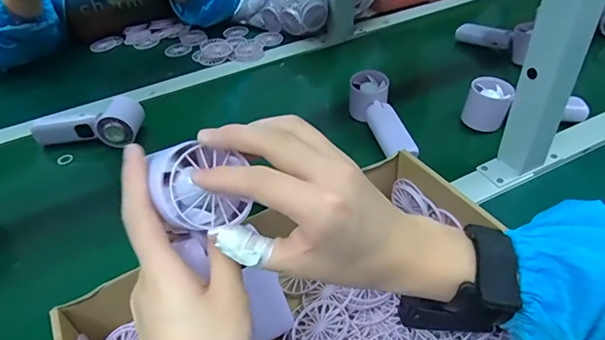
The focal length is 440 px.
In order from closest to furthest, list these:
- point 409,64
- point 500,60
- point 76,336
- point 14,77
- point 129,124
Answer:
point 76,336
point 129,124
point 500,60
point 14,77
point 409,64

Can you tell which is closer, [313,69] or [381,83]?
[381,83]

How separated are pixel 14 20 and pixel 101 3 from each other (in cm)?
18.2

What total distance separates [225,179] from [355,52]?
854 millimetres

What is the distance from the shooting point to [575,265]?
0.24 metres

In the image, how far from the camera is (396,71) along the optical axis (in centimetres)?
148.9

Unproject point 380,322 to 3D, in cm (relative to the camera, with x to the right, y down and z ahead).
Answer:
(6.6, 13.0, 37.2)

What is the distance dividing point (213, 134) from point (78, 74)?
2.469ft

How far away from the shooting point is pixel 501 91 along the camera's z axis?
0.59 metres

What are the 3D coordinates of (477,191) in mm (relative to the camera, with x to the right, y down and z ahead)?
(207, 25, 516)

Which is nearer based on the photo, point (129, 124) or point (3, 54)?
point (129, 124)

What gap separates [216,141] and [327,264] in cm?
9.5

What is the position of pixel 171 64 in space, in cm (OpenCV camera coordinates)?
(-25.0, -20.2, 83.4)

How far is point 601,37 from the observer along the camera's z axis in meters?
0.78

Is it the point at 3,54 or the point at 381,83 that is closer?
the point at 381,83

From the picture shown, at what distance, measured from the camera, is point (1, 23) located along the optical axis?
2.388 feet

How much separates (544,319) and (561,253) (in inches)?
1.53

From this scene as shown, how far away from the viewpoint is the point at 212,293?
24.5cm

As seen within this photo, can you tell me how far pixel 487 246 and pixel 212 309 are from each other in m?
0.17

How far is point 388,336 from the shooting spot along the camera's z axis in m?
0.36

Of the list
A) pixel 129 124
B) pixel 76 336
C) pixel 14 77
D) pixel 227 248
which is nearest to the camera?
pixel 227 248

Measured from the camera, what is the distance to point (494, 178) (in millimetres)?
517

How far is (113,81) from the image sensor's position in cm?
85.4
